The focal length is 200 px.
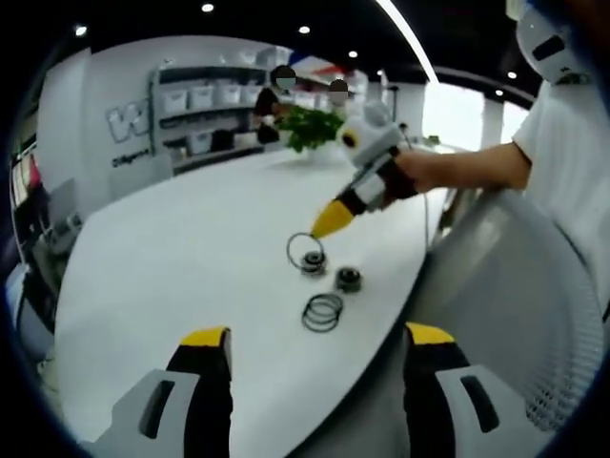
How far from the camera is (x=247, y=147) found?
2289 millimetres

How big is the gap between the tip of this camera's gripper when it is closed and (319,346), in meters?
0.107

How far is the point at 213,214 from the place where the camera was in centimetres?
48.9

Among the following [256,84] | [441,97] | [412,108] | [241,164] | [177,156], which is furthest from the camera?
[412,108]

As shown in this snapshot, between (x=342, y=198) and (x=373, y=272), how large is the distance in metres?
0.147

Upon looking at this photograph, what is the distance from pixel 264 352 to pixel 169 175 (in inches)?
49.08

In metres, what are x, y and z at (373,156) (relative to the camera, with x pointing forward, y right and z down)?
(0.236, 0.078, -0.100)

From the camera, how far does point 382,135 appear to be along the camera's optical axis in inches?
8.30

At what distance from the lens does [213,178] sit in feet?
2.614

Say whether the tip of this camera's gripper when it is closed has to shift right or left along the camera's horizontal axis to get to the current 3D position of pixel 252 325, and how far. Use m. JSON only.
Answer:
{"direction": "left", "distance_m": 0.076}

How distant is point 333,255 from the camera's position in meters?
0.346

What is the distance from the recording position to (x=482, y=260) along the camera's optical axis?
0.660ft

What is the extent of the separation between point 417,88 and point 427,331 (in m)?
5.738

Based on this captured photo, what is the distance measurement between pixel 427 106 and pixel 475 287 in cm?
541.6

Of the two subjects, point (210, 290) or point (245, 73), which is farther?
point (245, 73)

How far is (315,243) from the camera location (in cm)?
37.4

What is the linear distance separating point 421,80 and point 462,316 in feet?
18.690

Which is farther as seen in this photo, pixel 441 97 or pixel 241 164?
pixel 441 97

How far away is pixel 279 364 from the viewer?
18.0 cm

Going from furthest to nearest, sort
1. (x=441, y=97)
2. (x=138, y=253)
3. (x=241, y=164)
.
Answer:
(x=441, y=97) > (x=241, y=164) > (x=138, y=253)

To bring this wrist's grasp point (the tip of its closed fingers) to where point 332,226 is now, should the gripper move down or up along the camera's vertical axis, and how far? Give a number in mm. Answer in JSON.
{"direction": "up", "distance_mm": 67}

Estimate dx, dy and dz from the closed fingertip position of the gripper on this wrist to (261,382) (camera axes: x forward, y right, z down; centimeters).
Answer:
(4.5, -5.4, 9.0)

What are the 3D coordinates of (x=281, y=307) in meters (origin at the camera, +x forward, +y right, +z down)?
(0.249, -0.039, 0.094)

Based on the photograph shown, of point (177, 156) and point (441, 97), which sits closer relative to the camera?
point (177, 156)

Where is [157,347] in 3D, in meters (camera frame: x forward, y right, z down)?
(0.170, -0.194, 0.142)

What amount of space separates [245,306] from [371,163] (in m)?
0.251

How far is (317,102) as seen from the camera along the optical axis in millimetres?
3040
